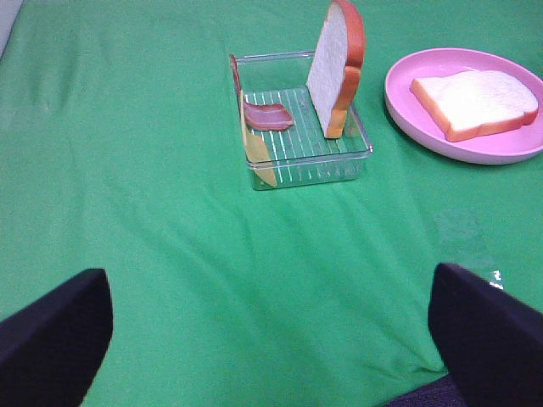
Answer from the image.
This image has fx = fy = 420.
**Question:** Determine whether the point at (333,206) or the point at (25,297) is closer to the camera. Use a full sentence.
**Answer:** Comparing how far the point at (333,206) and the point at (25,297) are from the camera, the nearer is the point at (25,297).

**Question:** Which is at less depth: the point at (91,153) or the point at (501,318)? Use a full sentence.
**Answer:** Comparing the point at (91,153) and the point at (501,318), the smaller distance from the camera belongs to the point at (501,318).

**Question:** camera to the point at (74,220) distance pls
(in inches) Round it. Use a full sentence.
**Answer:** The distance from the camera to the point at (74,220) comes out to 17 inches.

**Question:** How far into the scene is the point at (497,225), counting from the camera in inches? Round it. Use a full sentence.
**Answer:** From where the picture was taken, the point at (497,225) is about 17 inches away.

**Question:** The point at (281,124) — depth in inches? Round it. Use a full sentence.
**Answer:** The depth of the point at (281,124) is 21 inches.

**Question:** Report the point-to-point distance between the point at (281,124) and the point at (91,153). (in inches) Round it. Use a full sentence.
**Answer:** Taking depth into account, the point at (281,124) and the point at (91,153) are 9 inches apart.

